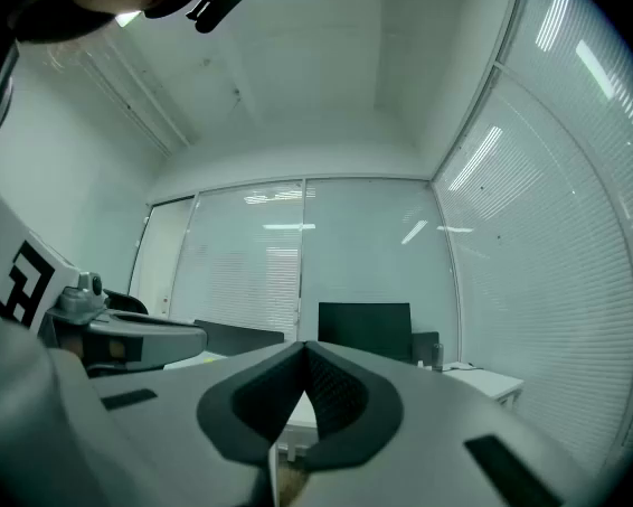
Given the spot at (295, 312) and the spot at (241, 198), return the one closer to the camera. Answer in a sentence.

I'd say the spot at (295, 312).

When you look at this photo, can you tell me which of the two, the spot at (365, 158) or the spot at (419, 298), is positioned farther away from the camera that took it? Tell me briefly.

Looks like the spot at (365, 158).

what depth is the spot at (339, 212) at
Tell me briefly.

Looks like 1.44 meters.

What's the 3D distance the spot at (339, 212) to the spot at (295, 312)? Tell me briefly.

About 0.90 meters.

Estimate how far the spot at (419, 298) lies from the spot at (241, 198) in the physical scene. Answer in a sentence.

That's roughly 1.82 meters.

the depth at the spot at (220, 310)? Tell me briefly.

Looks like 1.22 meters.

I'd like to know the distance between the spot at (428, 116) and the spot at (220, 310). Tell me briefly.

2.67 meters

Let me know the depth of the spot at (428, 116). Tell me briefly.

1.28 meters, roughly.

